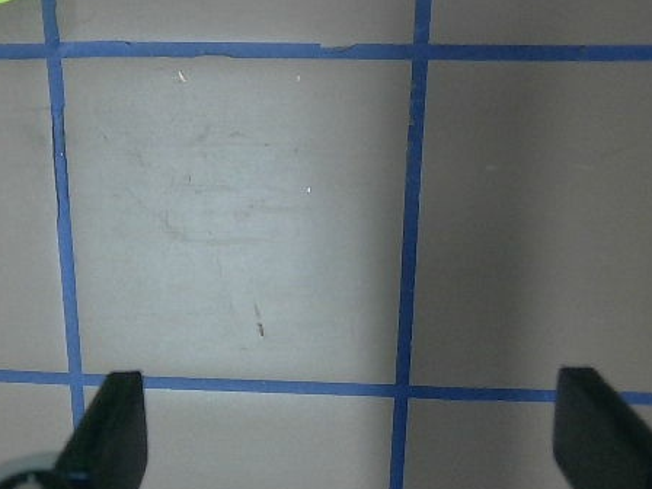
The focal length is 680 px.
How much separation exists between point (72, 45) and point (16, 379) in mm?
247

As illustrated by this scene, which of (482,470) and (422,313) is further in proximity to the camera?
(482,470)

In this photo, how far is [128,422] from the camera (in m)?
0.13

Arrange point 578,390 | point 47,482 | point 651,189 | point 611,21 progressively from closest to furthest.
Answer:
point 47,482 → point 578,390 → point 611,21 → point 651,189

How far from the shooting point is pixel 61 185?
1.500 ft

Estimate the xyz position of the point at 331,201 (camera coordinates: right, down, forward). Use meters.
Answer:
(0.003, -0.029, 0.457)

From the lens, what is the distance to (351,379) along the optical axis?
1.619 ft

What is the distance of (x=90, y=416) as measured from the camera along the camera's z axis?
0.400 ft

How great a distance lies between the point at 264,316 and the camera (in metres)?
0.48

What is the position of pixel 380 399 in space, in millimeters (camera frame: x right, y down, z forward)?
(39, 112, 497)

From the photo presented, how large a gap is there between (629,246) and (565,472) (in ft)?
1.18

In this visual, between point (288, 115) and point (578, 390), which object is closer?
point (578, 390)

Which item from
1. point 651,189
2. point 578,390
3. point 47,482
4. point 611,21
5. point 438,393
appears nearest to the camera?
point 47,482

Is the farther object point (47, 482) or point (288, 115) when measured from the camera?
point (288, 115)

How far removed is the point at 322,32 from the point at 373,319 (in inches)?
7.77

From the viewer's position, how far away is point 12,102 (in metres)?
0.44

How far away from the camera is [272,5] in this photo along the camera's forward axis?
42.2 cm

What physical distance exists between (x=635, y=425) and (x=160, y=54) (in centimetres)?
38.2

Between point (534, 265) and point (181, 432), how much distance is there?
0.926ft

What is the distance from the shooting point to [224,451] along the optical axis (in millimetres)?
512

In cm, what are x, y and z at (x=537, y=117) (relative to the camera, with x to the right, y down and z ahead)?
(13.6, -8.2, 43.9)

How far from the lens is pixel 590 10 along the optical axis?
1.378 ft

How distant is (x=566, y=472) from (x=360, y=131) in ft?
1.07
